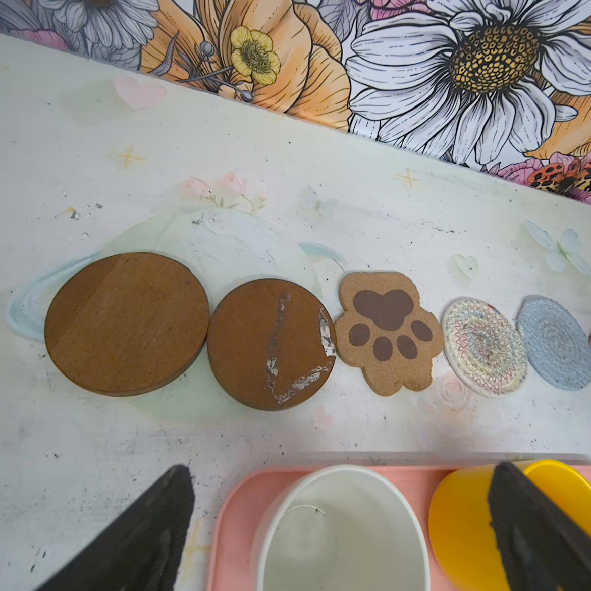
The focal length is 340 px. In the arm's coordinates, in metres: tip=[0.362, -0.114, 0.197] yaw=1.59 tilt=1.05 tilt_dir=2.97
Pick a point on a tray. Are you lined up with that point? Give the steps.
Tray: at (246, 503)
Spot straight below the gripper: (287, 500)
Offset right in the picture ~ -0.010 m
Offset up in the picture ~ 0.002 m
Picture right, in the arm's axes = (cos(yaw), sin(yaw)) = (cos(1.59), sin(1.59)) = (-0.019, 1.000)
Picture up, in the arm's axes = (-sin(yaw), cos(yaw)) = (-1.000, -0.019)
Move = offset right * picture right + offset up * picture up = -0.010 * (-0.019, 1.000) + 0.002 * (-1.000, -0.019) = (-0.002, -0.010) m
Target = tip + move = (0.362, -0.114) + (-0.002, -0.010) = (0.360, -0.124) m
Length of the move = sqrt((-0.002)**2 + (-0.010)**2) = 0.010 m
Lined up (within 0.02 m)? 0.010 < 0.02, so yes
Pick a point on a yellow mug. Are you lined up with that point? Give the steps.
Yellow mug: at (462, 533)
Spot straight below the gripper: (287, 500)
Offset right in the picture ~ 0.126 m
Offset up in the picture ~ -0.015 m
Picture right, in the arm's axes = (cos(yaw), sin(yaw)) = (cos(1.59), sin(1.59)) = (-0.019, 1.000)
Picture up, in the arm's axes = (-sin(yaw), cos(yaw)) = (-1.000, -0.019)
Move = offset right * picture right + offset up * picture up = 0.126 * (-0.019, 1.000) + (-0.015) * (-1.000, -0.019) = (0.013, 0.126) m
Target = tip + move = (0.362, -0.114) + (0.013, 0.126) = (0.375, 0.012) m
Length of the move = sqrt(0.013**2 + 0.126**2) = 0.127 m
Lined up (within 0.02 m)? 0.127 >= 0.02, so no
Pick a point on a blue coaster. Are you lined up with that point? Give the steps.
Blue coaster: at (555, 341)
Spot straight below the gripper: (287, 500)
Offset right in the picture ~ 0.327 m
Offset up in the picture ~ 0.157 m
Picture right, in the arm's axes = (cos(yaw), sin(yaw)) = (cos(1.59), sin(1.59)) = (-0.019, 1.000)
Picture up, in the arm's axes = (-sin(yaw), cos(yaw)) = (-1.000, -0.019)
Move = offset right * picture right + offset up * picture up = 0.327 * (-0.019, 1.000) + 0.157 * (-1.000, -0.019) = (-0.163, 0.324) m
Target = tip + move = (0.362, -0.114) + (-0.163, 0.324) = (0.199, 0.210) m
Length of the move = sqrt((-0.163)**2 + 0.324**2) = 0.363 m
Lined up (within 0.02 m)? 0.363 >= 0.02, so no
